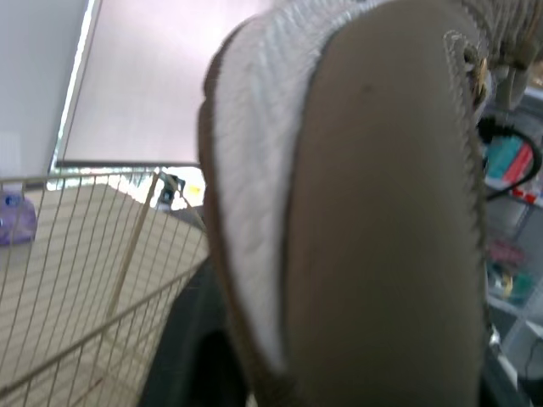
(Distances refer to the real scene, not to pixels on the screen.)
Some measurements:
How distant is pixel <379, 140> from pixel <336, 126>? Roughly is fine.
10 millimeters.
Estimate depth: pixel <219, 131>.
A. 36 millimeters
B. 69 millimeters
B
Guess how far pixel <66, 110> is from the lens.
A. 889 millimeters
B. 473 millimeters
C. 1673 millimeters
A
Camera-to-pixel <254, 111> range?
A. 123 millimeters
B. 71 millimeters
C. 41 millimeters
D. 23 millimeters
B
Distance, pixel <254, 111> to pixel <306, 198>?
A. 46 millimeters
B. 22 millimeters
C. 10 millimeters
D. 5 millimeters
B
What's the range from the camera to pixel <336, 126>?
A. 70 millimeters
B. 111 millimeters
A
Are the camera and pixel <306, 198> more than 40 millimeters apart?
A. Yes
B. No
A
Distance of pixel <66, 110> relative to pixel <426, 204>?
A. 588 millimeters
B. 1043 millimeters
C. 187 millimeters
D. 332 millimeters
B
